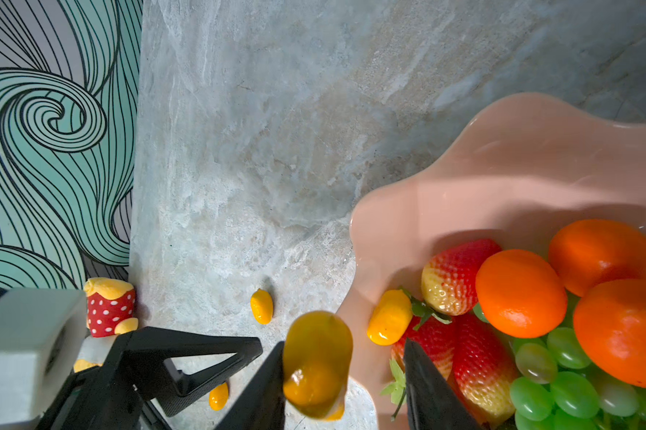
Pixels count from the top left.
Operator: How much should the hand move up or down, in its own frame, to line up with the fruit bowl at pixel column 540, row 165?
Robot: 5.0cm up
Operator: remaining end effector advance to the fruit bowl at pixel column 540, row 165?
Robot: 7.4cm
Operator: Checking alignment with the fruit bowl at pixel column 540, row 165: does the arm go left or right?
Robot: right
